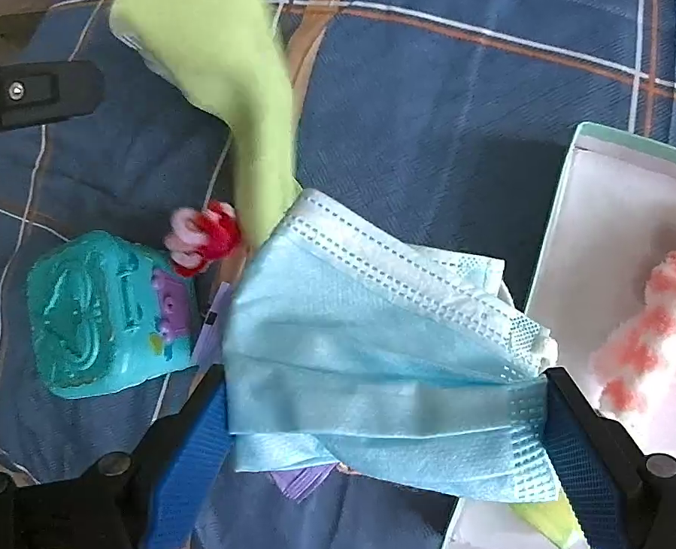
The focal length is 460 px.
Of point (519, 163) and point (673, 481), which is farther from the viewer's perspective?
point (519, 163)

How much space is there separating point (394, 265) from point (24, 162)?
0.38 meters

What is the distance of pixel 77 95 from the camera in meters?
0.13

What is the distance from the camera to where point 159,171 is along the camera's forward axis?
0.960 ft

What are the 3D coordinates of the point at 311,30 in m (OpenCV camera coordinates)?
(-0.020, -0.155, 0.267)

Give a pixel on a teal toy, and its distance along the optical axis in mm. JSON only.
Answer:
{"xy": [104, 310], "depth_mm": 202}

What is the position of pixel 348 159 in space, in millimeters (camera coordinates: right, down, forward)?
(5, -64, 253)

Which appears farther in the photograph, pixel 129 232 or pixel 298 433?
pixel 129 232

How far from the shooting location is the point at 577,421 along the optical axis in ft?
0.28

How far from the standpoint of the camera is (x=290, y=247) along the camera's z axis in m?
0.12

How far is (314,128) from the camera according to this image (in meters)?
0.26

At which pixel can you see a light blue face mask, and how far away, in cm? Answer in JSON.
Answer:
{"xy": [375, 348], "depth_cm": 11.4}

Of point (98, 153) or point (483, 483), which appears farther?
point (98, 153)

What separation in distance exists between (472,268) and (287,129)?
149 millimetres

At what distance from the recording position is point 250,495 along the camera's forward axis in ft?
0.83

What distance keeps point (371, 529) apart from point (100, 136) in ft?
1.08

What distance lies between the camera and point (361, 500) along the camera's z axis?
9.16 inches

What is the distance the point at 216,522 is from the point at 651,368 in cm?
25.9

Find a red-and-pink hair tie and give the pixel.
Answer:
[202,235]

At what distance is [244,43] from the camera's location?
0.21 m

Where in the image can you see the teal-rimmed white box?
[556,258]
